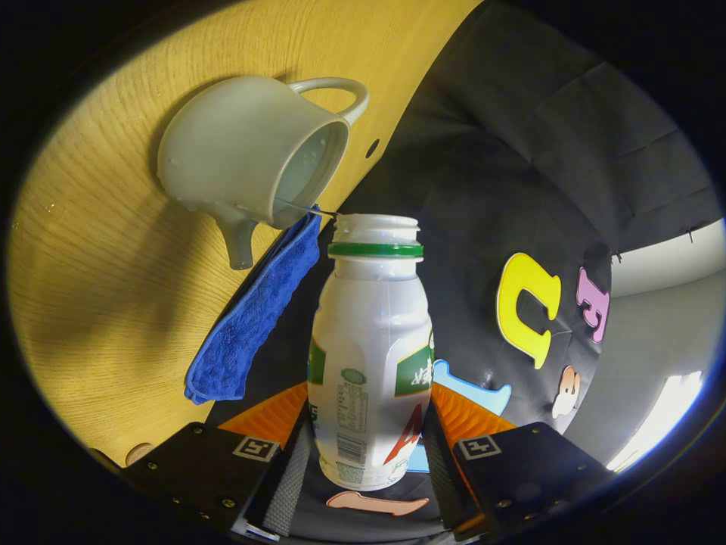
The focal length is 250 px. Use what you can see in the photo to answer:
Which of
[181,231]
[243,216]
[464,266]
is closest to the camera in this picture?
[243,216]

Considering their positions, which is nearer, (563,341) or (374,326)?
(374,326)

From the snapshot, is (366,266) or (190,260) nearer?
(366,266)

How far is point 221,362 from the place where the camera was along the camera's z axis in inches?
9.22

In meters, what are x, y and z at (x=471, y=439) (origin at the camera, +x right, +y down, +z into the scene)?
(0.039, 0.068, 0.060)

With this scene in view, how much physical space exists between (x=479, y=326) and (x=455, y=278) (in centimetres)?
14.5

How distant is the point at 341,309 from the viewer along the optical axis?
0.085 m

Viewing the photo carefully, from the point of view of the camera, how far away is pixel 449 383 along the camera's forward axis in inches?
18.15

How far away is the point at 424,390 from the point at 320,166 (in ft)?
0.407

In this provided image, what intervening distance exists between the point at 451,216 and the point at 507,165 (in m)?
0.247

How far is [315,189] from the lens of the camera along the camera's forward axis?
0.354ft

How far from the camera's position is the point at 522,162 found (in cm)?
49.2

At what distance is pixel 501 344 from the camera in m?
0.514

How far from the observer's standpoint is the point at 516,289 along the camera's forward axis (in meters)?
0.552

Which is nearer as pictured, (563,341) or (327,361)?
(327,361)

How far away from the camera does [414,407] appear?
0.086m

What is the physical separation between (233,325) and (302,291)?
0.244 meters

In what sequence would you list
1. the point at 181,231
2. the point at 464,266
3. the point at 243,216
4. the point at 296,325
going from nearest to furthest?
the point at 243,216 < the point at 181,231 < the point at 296,325 < the point at 464,266

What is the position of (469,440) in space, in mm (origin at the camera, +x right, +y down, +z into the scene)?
(38, 68, 60)

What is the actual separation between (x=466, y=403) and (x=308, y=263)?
1.190 feet

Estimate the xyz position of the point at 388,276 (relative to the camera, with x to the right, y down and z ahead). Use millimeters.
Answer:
(9, 2, 84)

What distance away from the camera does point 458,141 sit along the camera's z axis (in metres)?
0.485

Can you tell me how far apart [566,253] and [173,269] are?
2.970ft
